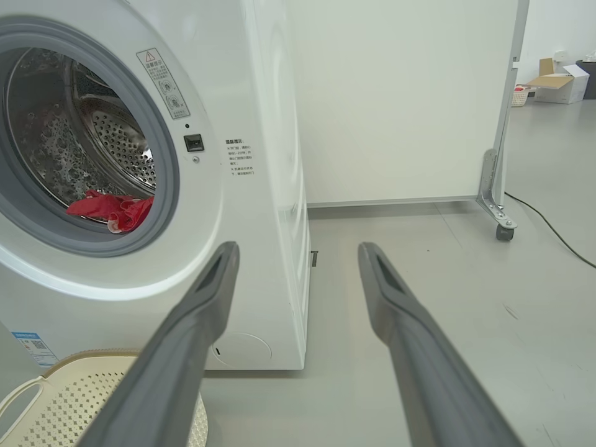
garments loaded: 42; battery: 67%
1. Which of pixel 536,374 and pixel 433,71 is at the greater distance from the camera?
pixel 433,71
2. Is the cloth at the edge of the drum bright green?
No, it's red.
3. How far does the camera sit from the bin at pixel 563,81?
about 93.1 in
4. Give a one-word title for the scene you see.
Laundry
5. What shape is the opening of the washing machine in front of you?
Round
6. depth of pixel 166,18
about 12.3 in
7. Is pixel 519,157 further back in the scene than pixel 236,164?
yep
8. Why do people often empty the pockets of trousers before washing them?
So that things like tissues, coins or keys don't get ruined or cause damage in the wash.
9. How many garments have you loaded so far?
42 garments
